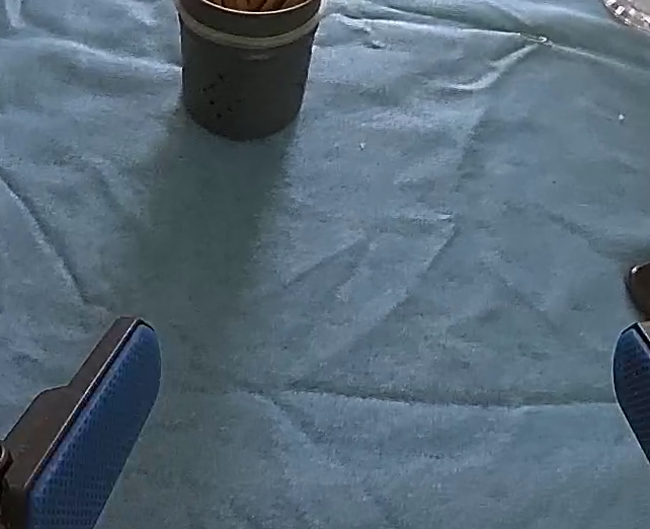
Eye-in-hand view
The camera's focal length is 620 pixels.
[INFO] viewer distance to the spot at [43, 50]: 367 millimeters
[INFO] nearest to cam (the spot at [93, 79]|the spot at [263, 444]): The spot at [263, 444]
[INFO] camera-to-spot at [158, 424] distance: 287 millimeters
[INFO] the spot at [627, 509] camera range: 295 millimeters
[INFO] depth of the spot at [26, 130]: 342 millimeters
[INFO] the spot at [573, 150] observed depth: 398 millimeters
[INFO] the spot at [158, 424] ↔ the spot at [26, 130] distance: 192 millimeters
